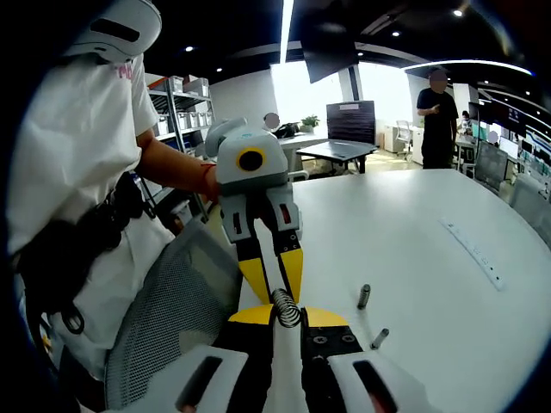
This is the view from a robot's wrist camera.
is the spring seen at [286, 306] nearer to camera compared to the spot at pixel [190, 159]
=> Yes.
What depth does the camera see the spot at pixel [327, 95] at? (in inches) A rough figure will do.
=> ~130 inches.
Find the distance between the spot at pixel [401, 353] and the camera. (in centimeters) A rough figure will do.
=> ~18 centimeters.
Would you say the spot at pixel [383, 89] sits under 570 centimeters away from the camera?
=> Yes.
